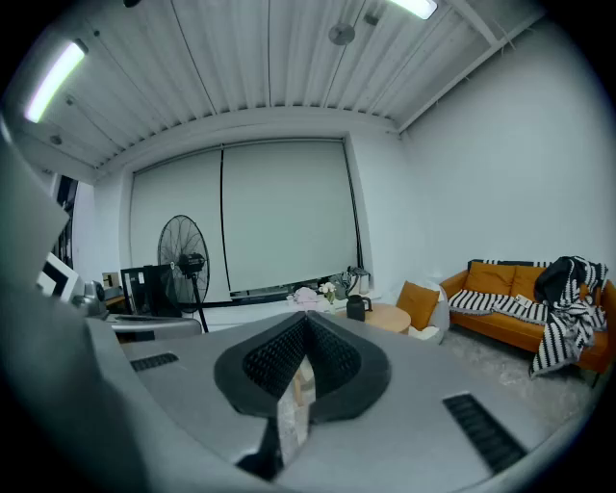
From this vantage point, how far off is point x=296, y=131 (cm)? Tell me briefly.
About 145 centimeters.
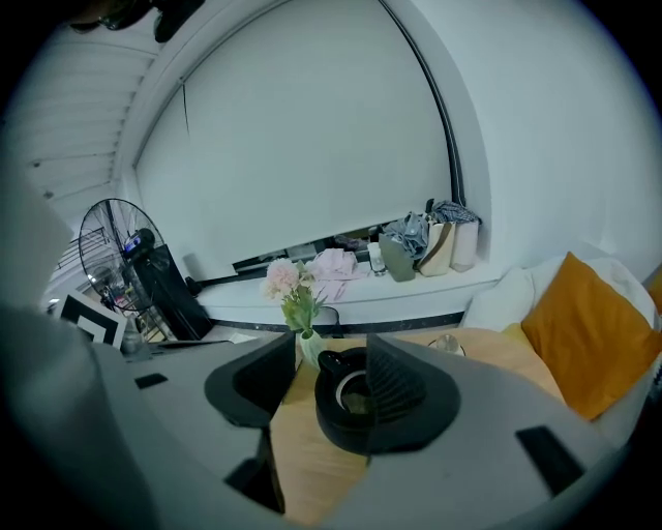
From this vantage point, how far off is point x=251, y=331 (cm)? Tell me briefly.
About 113 centimeters.
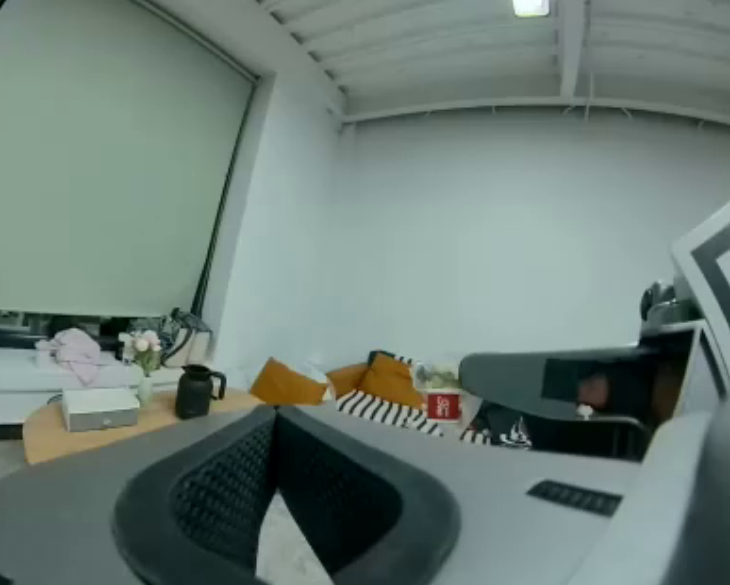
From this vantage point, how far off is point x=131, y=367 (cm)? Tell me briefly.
About 105 centimeters.
